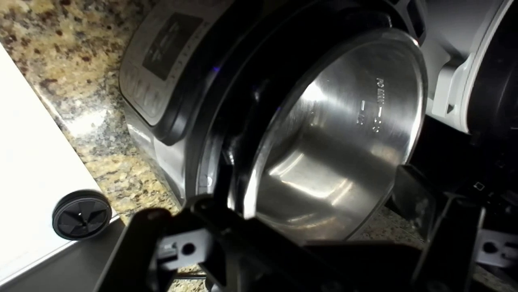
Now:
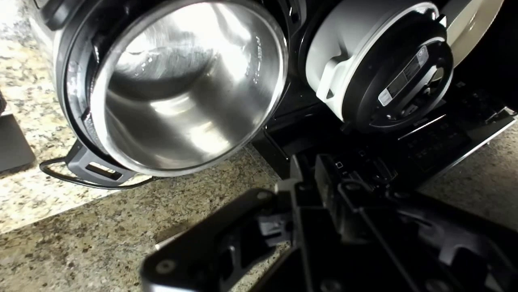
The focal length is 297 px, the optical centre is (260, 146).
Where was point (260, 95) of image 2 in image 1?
[392, 137]
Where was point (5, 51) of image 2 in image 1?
[111, 165]
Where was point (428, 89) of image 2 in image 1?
out of view
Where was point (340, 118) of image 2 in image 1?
[465, 131]
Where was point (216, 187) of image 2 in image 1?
hidden
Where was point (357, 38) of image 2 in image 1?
[469, 33]
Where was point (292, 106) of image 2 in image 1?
hidden
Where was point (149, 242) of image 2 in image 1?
out of view
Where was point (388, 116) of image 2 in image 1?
out of view
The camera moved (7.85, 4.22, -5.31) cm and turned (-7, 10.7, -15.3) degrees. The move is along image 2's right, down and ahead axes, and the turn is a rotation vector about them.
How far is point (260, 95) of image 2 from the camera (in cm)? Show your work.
In image 1: (392, 137)
Lens distortion: small
With the camera's turn undone = (392, 137) rotated by (7, -10.7, 15.3) degrees = (333, 129)
Disparity in x = 333 − 260 = 73 px
Pixels from centre = 333 − 260 = 73 px
Depth = (focal length × move right − pixels from centre × move ahead) ÷ disparity = (297 × 7.85 − 73 × (-5.31)) ÷ 73 = (2331.45 − (-387.63)) ÷ 73 = 2719.08 ÷ 73 = 37.2 cm
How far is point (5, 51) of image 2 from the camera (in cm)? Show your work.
In image 1: (111, 165)
Lens distortion: small
With the camera's turn undone = (111, 165) rotated by (7, -10.7, 15.3) degrees = (38, 76)
Disparity in x = 38 − 5 = 33 px
Pixels from centre = 38 − 260 = -222 px
Depth = (focal length × move right − pixels from centre × move ahead) ÷ disparity = (297 × 7.85 − (-222) × (-5.31)) ÷ 33 = (2331.45 − 1178.82) ÷ 33 = 1152.63 ÷ 33 = 34.9 cm
